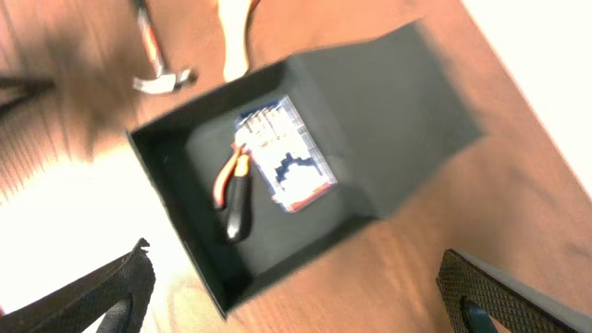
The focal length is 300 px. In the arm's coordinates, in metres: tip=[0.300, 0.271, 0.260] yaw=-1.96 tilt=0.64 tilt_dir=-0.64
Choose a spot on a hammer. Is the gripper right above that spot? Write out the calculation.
Hammer: pixel (169, 81)
Going straight down, the gripper lands at: (252, 235)
Error right in the image: about -0.108 m
Error up in the image: about 0.184 m
Image right, in the arm's axes = (cos(yaw), sin(yaw)) = (cos(-1.96), sin(-1.96)) = (-0.379, -0.925)
Image up, in the arm's axes = (-sin(yaw), cos(yaw)) = (0.925, -0.379)
Move = error right * image right + error up * image up = -0.108 * (-0.379, -0.925) + 0.184 * (0.925, -0.379) = (0.211, 0.030) m
Target = tip + move = (0.300, 0.271) + (0.211, 0.030) = (0.511, 0.301) m
Length of the move = sqrt(0.211^2 + 0.030^2) = 0.213 m
Lined up (within 0.02 m)? 0.213 >= 0.02, so no
